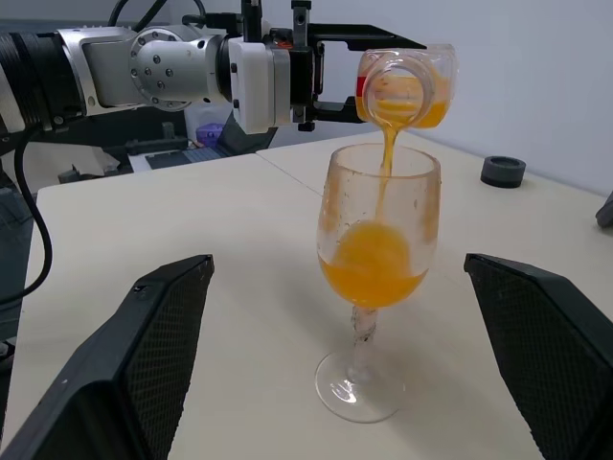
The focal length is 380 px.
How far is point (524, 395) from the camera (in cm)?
7.7
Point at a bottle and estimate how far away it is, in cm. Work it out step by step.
Position in the image: (405, 86)
Edge pixels: (356, 89), (454, 85)
Span in pixels = sqrt((454 - 356)**2 + (89 - 85)**2) = 98 px
Physical span ~ 5.0 cm
Distance from the camera = focal length * physical span / span in pixels = 380 * 5.0 / 98 = 19.4 cm
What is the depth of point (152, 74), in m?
0.261
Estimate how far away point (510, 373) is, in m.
0.082
